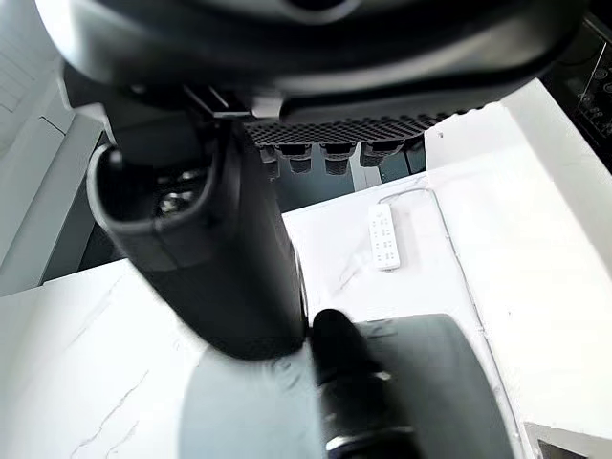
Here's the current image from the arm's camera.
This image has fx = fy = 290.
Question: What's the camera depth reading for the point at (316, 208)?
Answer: Roughly 41.4 inches

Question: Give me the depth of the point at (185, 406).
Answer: Roughly 3.3 inches

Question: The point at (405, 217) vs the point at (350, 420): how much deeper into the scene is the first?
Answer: Roughly 32.7 inches

